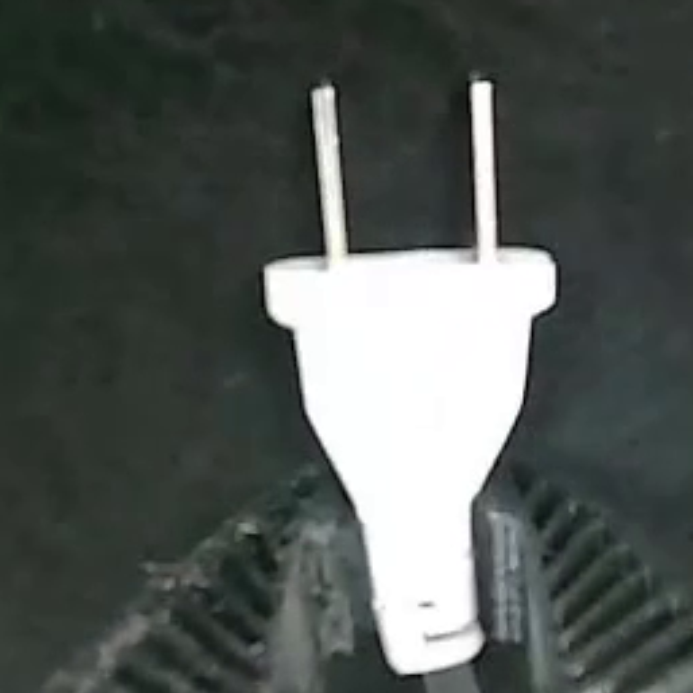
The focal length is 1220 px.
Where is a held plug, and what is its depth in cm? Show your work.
Pixel: (413, 354)
Edge pixels: (305, 404), (530, 328)
Size in pixels = √((530 − 305)² + (404 − 328)²) = 237 px
Physical size ≈ 2.1 cm
Depth = focal length × physical size ÷ size in pixels = 1220 × 2.1 ÷ 237 = 10.8 cm
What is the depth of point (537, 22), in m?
0.102
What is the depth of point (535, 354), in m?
0.115
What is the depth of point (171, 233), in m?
0.107
